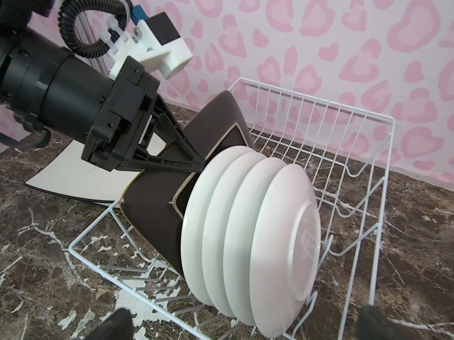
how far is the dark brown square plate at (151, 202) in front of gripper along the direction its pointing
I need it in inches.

4.9

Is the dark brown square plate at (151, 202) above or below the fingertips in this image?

above

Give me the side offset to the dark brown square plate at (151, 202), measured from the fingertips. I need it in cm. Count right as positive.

-8.2

